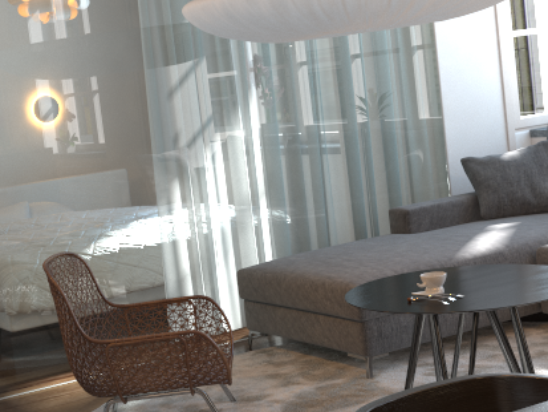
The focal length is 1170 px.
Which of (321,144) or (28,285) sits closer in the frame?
(28,285)

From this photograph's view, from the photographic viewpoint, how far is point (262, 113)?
604 cm

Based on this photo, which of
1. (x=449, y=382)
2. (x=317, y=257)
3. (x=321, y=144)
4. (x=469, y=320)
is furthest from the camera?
(x=321, y=144)

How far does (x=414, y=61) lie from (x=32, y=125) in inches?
89.5

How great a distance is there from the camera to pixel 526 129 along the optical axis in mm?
7047

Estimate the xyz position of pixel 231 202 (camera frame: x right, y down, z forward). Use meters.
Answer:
(-0.22, -0.02, 5.96)

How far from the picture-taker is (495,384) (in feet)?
7.95

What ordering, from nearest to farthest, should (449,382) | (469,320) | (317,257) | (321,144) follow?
1. (449,382)
2. (469,320)
3. (317,257)
4. (321,144)

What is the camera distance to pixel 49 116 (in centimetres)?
540

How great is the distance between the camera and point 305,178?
20.4ft

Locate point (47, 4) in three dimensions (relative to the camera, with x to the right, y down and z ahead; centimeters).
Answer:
(-105, -93, 537)

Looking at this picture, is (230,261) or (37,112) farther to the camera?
(230,261)

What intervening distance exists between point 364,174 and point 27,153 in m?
1.94

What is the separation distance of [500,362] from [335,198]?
1555 mm

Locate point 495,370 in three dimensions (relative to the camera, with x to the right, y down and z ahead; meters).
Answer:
(0.89, 0.67, 4.94)

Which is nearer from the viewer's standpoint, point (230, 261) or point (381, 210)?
point (230, 261)

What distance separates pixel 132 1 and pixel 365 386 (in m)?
2.14

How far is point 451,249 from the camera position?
5447 mm

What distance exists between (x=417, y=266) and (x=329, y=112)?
4.46ft

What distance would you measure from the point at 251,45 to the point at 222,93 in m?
0.30

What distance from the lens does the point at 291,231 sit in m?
6.16

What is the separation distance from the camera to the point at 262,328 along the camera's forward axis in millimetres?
5657

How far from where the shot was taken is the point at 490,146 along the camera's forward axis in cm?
689
